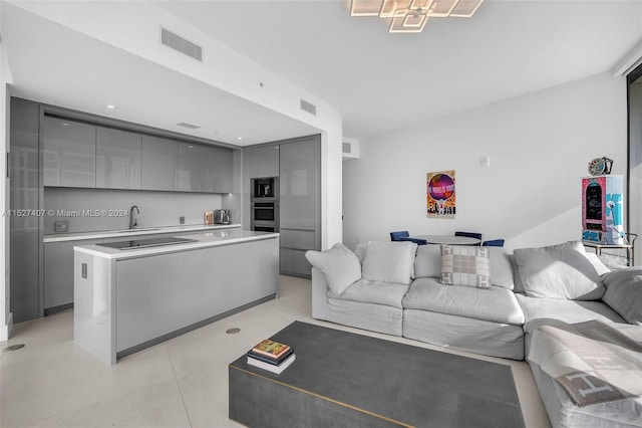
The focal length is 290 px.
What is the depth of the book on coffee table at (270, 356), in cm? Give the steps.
Edges: (246, 355), (294, 355)
Real size ≈ 27.3 cm
Size in the image = 294 − 246 = 48 px
Distance from the camera = focal length × real size / size in the image = 290 × 27.3 / 48 = 164.9 cm
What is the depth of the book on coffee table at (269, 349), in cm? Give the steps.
Edges: (248, 353), (291, 349)
Real size ≈ 25.1 cm
Size in the image = √((291 − 248)² + (353 − 349)²) = 43 px
Distance from the camera = focal length × real size / size in the image = 290 × 25.1 / 43 = 169.3 cm
